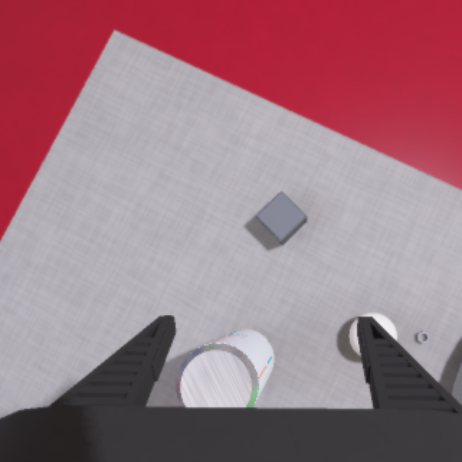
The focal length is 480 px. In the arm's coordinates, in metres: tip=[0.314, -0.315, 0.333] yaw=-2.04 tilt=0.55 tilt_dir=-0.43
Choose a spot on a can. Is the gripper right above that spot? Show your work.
Can: at (226, 372)
Where the gripper would land: (295, 304)
Error right in the image: about -0.038 m
Error up in the image: about -0.040 m
Image right, in the arm's axes = (cos(yaw), sin(yaw)) = (cos(-2.04), sin(-2.04)) = (-0.452, -0.892)
Image up, in the arm's axes = (-sin(yaw), cos(yaw)) = (0.892, -0.452)
Move = error right * image right + error up * image up = -0.038 * (-0.452, -0.892) + (-0.040) * (0.892, -0.452) = (-0.019, 0.052) m
Target = tip + move = (0.314, -0.315) + (-0.019, 0.052) = (0.295, -0.263) m
Length of the move = sqrt((-0.019)^2 + 0.052^2) = 0.055 m
Lined up (within 0.02 m)? 0.055 >= 0.02, so no
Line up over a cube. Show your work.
Cube: at (282, 218)
Where the gripper would land: (295, 304)
Error right in the image: about -0.009 m
Error up in the image: about 0.074 m
Image right, in the arm's axes = (cos(yaw), sin(yaw)) = (cos(-2.04), sin(-2.04)) = (-0.452, -0.892)
Image up, in the arm's axes = (-sin(yaw), cos(yaw)) = (0.892, -0.452)
Move = error right * image right + error up * image up = -0.009 * (-0.452, -0.892) + 0.074 * (0.892, -0.452) = (0.070, -0.025) m
Target = tip + move = (0.314, -0.315) + (0.070, -0.025) = (0.384, -0.340) m
Length of the move = sqrt(0.070^2 + (-0.025)^2) = 0.074 m
Already lined up (within 0.02 m)? 0.074 >= 0.02, so no
